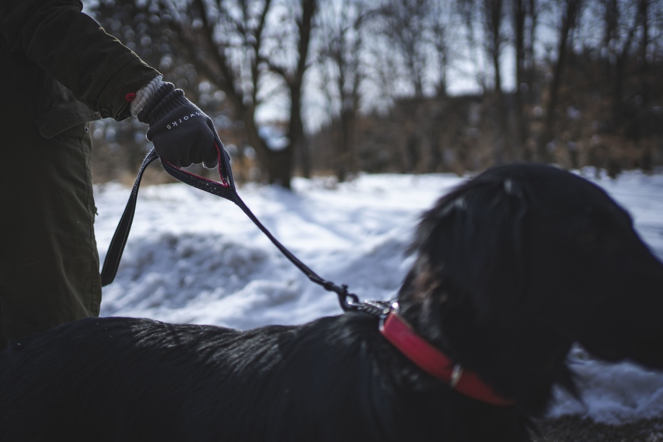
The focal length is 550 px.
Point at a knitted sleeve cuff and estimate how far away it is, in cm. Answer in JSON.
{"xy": [146, 94], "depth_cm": 83.3}
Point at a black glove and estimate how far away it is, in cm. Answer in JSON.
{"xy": [180, 129], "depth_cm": 82.1}
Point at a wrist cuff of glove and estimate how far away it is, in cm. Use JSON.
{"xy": [162, 103], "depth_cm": 84.2}
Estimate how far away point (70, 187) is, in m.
0.913
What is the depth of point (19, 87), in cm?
87.1
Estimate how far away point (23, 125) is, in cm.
86.4
